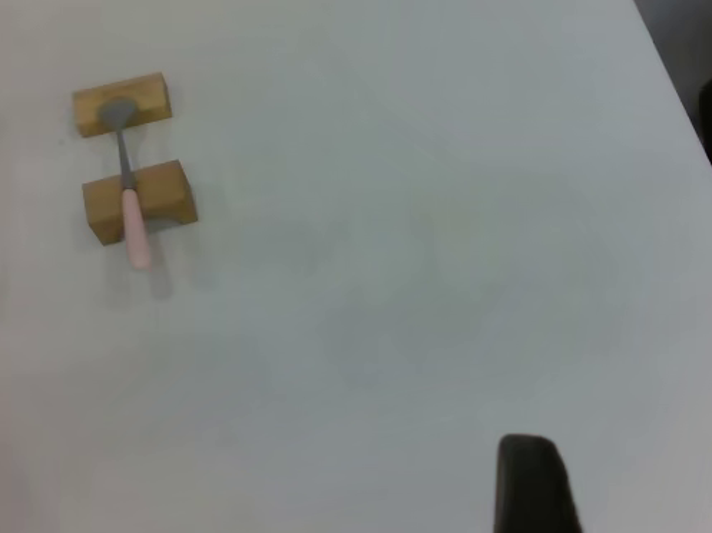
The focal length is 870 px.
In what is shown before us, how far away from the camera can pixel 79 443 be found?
0.489 meters

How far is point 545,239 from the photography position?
534 mm

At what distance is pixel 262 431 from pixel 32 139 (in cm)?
26.7

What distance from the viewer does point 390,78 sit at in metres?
0.603

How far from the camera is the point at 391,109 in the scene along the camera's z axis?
59.0 centimetres

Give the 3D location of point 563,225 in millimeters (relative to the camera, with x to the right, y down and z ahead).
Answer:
(129, -25, 538)

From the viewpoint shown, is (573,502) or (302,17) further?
(302,17)

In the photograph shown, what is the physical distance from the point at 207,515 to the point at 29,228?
0.731ft

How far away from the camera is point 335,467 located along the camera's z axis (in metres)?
0.473

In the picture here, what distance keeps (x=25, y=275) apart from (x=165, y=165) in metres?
0.110

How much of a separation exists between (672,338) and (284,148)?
27.0 centimetres

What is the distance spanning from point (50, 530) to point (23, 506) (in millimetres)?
21

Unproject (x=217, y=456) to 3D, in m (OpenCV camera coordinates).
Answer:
(-0.076, 0.104, 0.480)

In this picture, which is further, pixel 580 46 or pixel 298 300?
pixel 580 46

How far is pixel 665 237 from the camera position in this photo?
0.530 m

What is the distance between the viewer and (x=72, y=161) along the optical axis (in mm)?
584

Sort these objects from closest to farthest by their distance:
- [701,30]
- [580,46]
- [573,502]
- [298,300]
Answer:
[573,502], [298,300], [580,46], [701,30]

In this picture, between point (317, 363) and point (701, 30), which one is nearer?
point (317, 363)

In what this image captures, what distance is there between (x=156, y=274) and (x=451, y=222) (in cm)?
18.5

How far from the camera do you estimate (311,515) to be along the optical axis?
0.462 metres

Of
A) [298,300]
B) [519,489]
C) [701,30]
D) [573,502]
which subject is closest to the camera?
[519,489]

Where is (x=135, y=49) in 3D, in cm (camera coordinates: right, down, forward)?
(-15.8, -15.6, 62.9)

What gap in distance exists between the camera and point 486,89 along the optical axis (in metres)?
0.593
